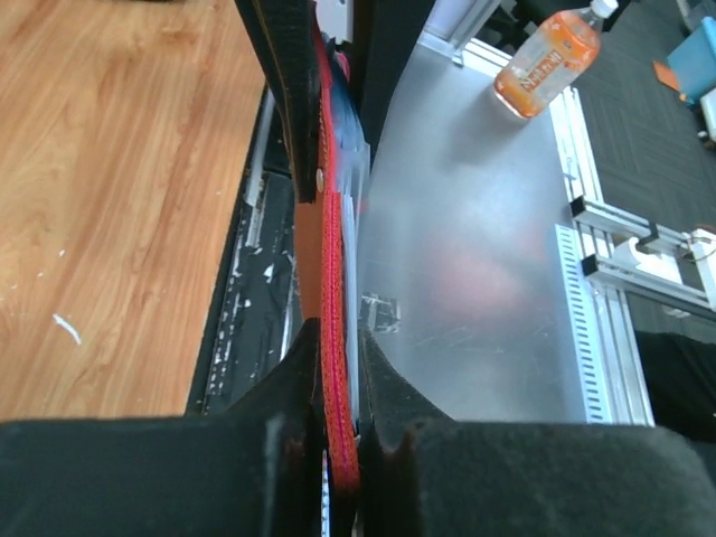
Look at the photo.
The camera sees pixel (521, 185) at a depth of 758 millimeters.
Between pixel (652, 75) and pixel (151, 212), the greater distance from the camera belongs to pixel (652, 75).
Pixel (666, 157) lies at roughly 2881 millimeters from the camera.
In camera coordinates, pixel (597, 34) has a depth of 733 millimeters.
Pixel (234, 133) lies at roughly 560 millimeters from the camera.
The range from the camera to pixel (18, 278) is 399 millimeters.
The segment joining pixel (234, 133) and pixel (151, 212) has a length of 145 millimeters.
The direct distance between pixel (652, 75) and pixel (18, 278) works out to 3953 millimeters.
